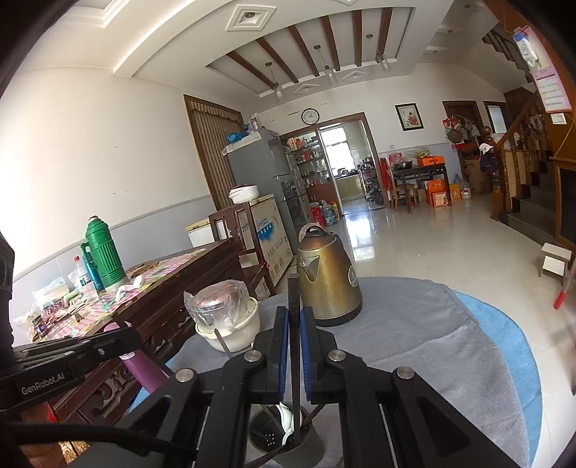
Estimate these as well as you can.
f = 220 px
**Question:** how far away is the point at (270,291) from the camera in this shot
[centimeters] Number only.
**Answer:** 176

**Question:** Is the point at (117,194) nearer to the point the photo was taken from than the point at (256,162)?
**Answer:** yes

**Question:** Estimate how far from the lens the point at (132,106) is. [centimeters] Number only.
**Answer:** 135

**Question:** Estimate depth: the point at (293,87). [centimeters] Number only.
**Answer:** 319

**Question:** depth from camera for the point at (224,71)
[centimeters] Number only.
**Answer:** 213

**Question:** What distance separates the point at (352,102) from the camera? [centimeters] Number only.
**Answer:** 352

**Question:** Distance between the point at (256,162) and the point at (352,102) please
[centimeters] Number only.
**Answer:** 254

